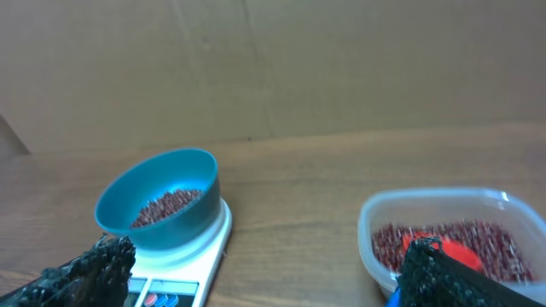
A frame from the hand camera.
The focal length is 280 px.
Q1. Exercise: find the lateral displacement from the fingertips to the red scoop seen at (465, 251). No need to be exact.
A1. The left/right gap between the gripper fingers and the red scoop seen at (465, 251) measures 19 cm to the right.

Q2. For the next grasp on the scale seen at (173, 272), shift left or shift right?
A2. For alignment with the scale seen at (173, 272), the direction of travel is left.

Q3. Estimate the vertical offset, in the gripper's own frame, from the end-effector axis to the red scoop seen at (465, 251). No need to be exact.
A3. The gripper's vertical error to the red scoop seen at (465, 251), expressed in its own frame, is 13 cm down.

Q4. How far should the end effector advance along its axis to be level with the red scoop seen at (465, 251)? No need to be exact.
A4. Ignoring sideways offset, the red scoop seen at (465, 251) is ahead of the fingertips along the gripper's axis by 14 cm.

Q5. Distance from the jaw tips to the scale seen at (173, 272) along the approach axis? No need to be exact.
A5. Depth-wise, along the approach, the scale seen at (173, 272) lies in front of the fingers by 18 cm.

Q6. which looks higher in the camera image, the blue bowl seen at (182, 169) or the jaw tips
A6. In the camera image, the blue bowl seen at (182, 169) appears higher than the jaw tips.

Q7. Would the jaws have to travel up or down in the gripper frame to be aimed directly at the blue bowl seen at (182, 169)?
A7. In the gripper frame, the vertical direction toward the blue bowl seen at (182, 169) is down.

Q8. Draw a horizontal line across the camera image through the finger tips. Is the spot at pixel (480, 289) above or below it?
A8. In the camera image, the spot at pixel (480, 289) is below the finger tips.

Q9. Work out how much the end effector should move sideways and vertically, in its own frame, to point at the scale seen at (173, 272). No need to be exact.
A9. The sideways and vertical offset from the gripper's axis to the scale seen at (173, 272) is 12 cm to the left and 21 cm down.

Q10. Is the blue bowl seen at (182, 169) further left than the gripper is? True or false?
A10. True.

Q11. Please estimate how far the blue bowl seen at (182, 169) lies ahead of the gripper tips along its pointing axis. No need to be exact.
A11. Moving straight along its axis, the tool tip reaches the level of the blue bowl seen at (182, 169) after 33 cm.

